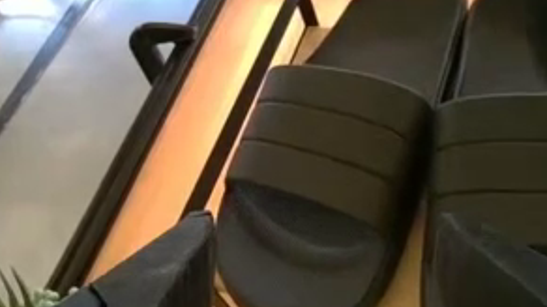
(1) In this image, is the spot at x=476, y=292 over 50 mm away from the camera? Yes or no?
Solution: Yes
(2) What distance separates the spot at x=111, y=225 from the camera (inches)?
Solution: Approximately 21.0 in.
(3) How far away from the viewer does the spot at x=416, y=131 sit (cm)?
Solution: The depth is 27.4 cm.
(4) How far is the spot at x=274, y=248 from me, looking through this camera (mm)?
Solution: I'd estimate 286 mm.
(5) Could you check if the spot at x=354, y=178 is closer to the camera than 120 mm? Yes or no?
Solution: No
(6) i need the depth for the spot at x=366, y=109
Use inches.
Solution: Roughly 11.1 in.
